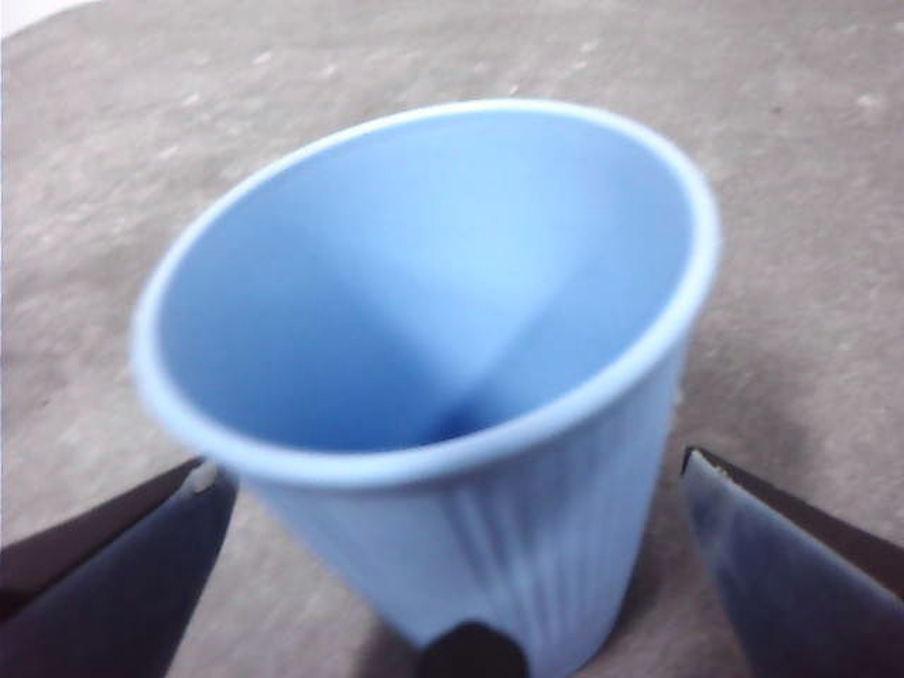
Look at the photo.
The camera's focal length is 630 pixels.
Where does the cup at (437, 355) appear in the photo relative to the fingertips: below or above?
above

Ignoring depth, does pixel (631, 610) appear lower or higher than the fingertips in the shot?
lower

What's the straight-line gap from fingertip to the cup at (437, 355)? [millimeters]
around 29 mm

